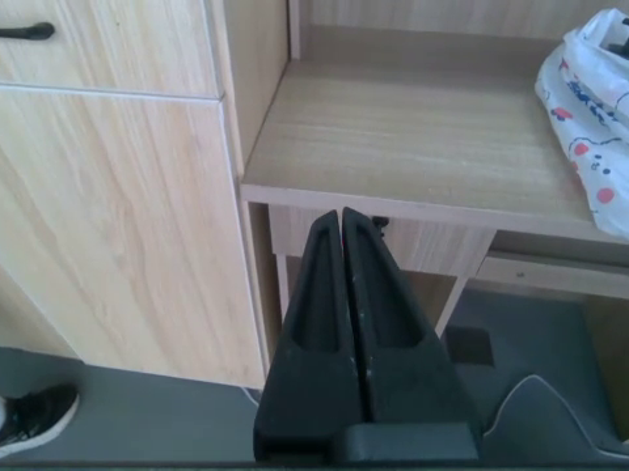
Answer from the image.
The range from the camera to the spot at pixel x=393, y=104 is 58.1 cm.
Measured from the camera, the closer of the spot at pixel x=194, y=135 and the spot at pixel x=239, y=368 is the spot at pixel x=194, y=135.
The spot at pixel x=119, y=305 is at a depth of 66.9 cm.
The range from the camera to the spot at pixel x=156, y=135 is 43.5 cm.
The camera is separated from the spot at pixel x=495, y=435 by 88.5 cm.
